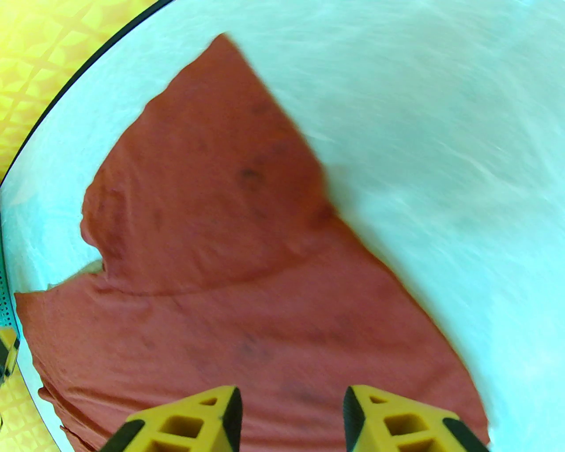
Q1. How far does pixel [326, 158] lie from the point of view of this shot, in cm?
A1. Its depth is about 16.0 centimeters.

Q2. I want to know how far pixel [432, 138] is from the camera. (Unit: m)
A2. 0.140 meters or so.

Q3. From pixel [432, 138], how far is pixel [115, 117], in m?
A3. Around 0.250 meters, point to point.

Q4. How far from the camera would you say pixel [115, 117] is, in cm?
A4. It's about 21.4 centimeters away.

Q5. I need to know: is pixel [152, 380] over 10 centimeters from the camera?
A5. Yes.

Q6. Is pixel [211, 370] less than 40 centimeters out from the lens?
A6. Yes.

